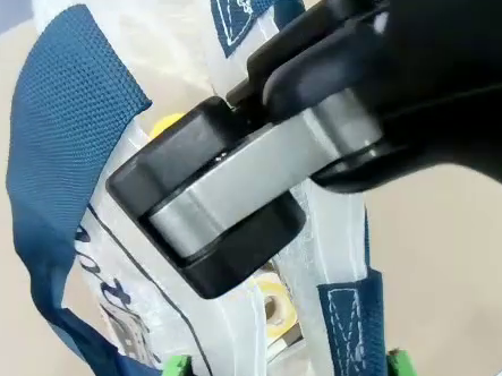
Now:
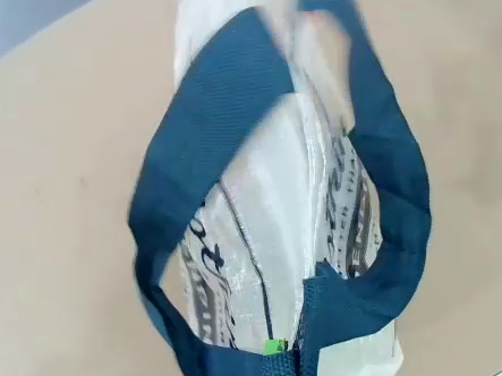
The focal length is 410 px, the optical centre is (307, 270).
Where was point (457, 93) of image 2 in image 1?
hidden
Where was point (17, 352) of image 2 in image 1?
out of view
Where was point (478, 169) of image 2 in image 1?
[391, 207]
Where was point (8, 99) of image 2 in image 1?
out of view
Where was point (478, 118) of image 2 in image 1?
hidden
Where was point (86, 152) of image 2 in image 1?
out of view
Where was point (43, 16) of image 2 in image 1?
out of view
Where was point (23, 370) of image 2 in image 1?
out of view
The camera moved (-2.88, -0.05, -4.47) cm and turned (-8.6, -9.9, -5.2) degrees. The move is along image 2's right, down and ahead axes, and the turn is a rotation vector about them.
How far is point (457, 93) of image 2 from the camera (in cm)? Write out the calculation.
In image 1: hidden, so can't triangulate
Depth ≈ 41.1 cm
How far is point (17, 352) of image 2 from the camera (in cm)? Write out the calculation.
In image 1: out of view, so can't triangulate
Depth ≈ 40.0 cm
